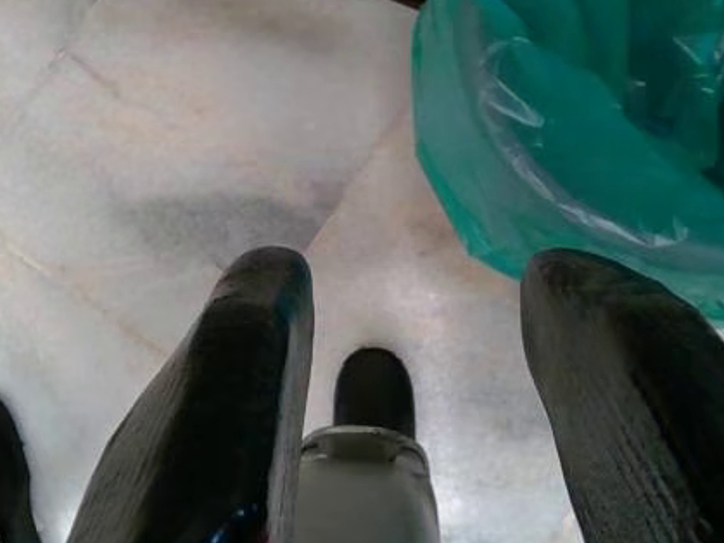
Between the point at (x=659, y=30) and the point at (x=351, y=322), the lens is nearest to the point at (x=659, y=30).
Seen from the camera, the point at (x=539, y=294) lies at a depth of 9.7 cm.
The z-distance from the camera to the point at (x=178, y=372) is 6.7 cm.
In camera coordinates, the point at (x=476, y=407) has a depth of 64.0 cm.
